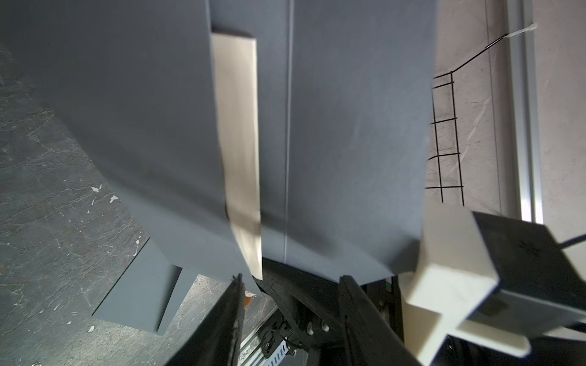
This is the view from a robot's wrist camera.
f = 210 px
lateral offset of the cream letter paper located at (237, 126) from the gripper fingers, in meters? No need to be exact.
left 0.02 m
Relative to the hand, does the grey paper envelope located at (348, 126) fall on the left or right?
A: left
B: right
B: right
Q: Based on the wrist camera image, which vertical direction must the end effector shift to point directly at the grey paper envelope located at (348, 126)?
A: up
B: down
A: up
